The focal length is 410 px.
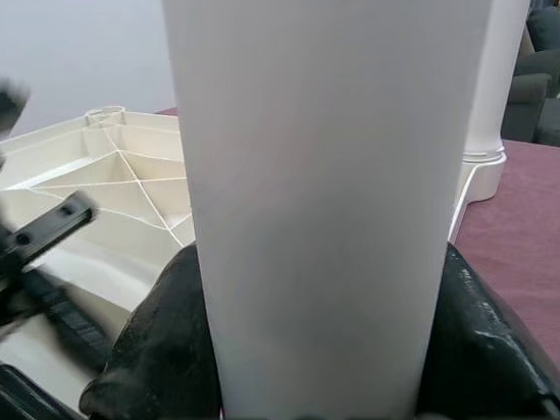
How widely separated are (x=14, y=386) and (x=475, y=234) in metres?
0.332

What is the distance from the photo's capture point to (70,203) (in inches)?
6.74

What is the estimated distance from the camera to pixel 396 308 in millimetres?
55

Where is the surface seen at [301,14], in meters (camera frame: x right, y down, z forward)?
(0.003, -0.024, 0.052)

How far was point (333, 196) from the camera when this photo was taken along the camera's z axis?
56mm

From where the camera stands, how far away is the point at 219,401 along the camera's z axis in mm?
66

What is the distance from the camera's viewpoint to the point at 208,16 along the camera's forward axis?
0.055 metres

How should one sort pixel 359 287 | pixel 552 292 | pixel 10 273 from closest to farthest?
1. pixel 359 287
2. pixel 10 273
3. pixel 552 292

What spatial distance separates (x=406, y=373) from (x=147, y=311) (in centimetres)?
3.9

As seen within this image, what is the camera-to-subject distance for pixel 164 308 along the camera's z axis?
0.198ft

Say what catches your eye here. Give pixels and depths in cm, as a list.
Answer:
- leg (329, 182): 5.7 cm

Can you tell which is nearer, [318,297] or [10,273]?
[318,297]

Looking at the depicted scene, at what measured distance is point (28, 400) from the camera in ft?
0.411

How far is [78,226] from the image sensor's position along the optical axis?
0.555ft

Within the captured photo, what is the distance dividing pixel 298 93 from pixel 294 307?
29 millimetres

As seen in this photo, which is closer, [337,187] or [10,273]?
[337,187]

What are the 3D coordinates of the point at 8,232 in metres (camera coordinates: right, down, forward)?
(-0.103, 0.009, 0.153)
